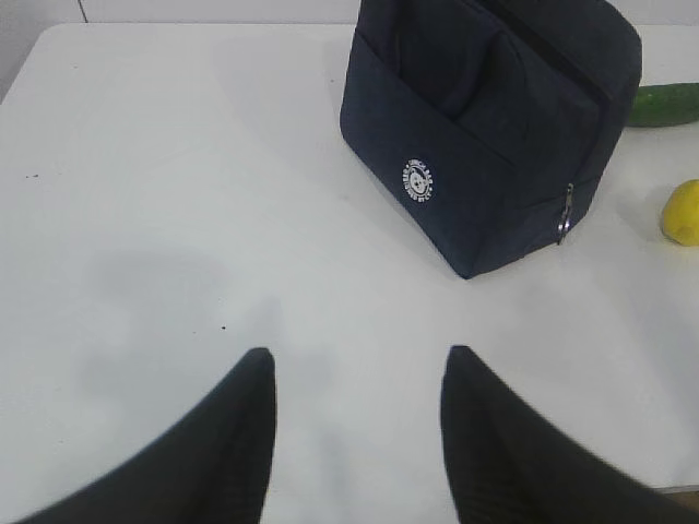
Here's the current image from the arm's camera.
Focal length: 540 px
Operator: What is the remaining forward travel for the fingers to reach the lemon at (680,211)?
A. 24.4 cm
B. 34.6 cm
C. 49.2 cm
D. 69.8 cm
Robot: B. 34.6 cm
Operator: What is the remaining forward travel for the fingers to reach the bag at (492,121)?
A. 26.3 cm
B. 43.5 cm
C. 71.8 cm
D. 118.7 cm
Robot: A. 26.3 cm
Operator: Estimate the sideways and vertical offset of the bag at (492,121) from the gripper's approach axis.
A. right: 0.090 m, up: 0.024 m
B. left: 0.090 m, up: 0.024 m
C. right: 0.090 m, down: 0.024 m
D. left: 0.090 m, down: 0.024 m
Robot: A. right: 0.090 m, up: 0.024 m
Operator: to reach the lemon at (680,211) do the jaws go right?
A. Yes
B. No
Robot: A. Yes
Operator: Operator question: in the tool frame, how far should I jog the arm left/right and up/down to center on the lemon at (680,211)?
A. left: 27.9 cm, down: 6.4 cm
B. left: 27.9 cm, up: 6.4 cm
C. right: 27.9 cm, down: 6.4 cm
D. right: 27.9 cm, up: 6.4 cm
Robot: C. right: 27.9 cm, down: 6.4 cm
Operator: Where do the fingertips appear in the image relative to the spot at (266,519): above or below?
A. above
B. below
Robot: A. above
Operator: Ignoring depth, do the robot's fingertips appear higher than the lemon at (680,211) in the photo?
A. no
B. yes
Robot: A. no
